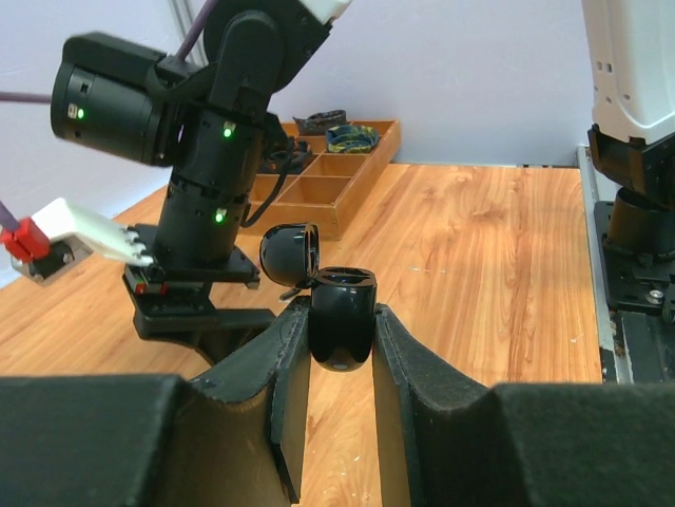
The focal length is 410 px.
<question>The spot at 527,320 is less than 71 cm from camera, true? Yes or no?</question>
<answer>Yes</answer>
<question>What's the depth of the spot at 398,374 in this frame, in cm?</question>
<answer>Around 8.1 cm</answer>
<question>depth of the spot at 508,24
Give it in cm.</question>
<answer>Around 63.1 cm</answer>
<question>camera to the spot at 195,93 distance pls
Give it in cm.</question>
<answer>Around 25.0 cm</answer>
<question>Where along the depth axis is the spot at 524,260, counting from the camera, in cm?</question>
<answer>Around 45.2 cm</answer>
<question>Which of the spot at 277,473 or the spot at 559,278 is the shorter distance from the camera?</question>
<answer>The spot at 277,473</answer>
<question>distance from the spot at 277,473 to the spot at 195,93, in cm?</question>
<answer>Around 23.7 cm</answer>
